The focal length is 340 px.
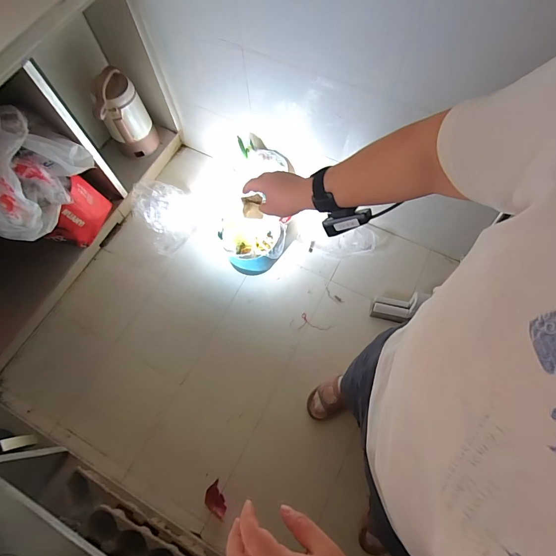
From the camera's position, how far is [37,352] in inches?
48.18

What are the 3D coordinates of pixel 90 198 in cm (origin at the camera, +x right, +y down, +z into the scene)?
(-64.8, -27.5, 118.9)

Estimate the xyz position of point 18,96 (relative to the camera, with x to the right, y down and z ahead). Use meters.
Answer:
(-0.693, -0.483, 0.915)

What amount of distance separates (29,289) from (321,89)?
1.329m

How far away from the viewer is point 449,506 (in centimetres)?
20.6

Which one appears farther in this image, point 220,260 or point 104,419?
point 220,260

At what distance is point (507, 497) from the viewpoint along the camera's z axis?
0.178m

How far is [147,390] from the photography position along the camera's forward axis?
3.947 feet

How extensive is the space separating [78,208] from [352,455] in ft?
4.030

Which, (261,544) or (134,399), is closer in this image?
(261,544)

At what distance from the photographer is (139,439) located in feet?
3.783

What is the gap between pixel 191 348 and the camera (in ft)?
4.105

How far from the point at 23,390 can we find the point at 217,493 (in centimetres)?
75.2

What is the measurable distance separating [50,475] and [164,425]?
334 millimetres

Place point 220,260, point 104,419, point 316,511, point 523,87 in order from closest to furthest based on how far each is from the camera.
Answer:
point 523,87 < point 316,511 < point 104,419 < point 220,260

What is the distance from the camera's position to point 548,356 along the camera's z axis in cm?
17.2

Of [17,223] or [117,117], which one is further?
[117,117]

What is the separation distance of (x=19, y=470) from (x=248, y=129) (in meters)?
1.370

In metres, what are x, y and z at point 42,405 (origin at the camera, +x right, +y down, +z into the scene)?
(-0.799, 0.433, 1.164)

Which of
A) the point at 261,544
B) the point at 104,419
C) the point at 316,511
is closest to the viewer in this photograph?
the point at 261,544

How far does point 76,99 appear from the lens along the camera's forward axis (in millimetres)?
1212

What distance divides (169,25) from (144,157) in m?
0.550

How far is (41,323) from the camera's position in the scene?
1.263 meters
